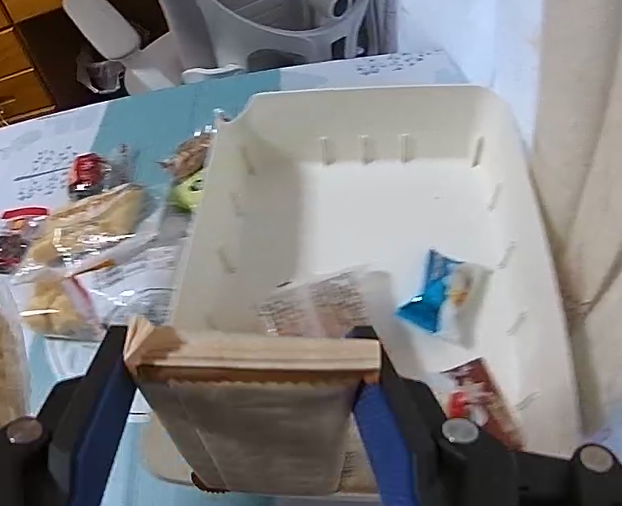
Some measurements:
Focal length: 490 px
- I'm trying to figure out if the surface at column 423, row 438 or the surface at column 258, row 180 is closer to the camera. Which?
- the surface at column 423, row 438
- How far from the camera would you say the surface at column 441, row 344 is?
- 356 mm
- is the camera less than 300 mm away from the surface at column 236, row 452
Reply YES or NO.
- YES
